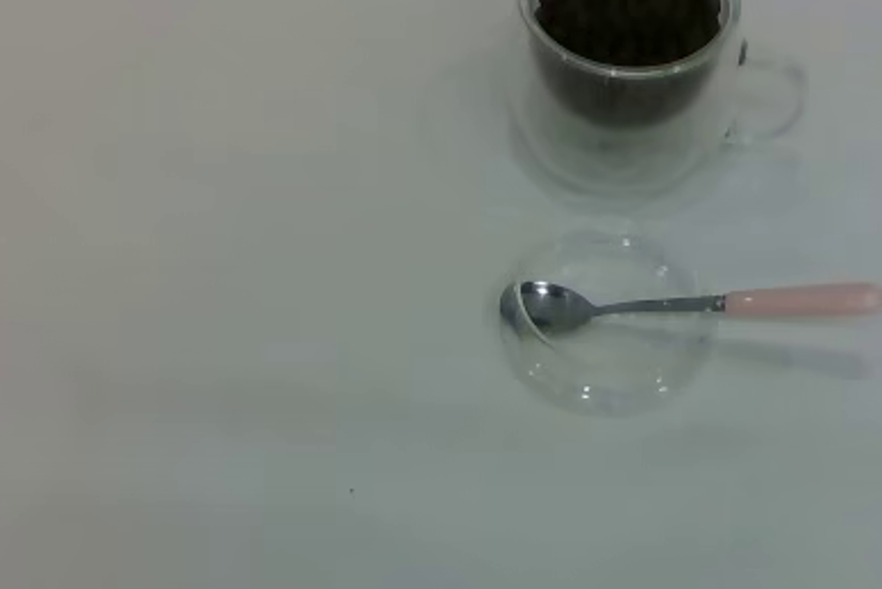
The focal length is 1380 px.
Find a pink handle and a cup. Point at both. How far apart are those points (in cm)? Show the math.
Pink handle: at (819, 301), depth ≈ 52.5 cm
Cup: at (608, 126), depth ≈ 57.2 cm
Gap in the image plane ≈ 11.1 cm
Depth gap = 57.2 − 52.5 = 4.7 cm
Total distance = √(gap in the image plane² + depth gap²) = √(11.1² + 4.7²) = 12.1 cm
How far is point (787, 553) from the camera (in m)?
0.51
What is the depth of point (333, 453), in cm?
52.1
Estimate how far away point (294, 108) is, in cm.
60.0
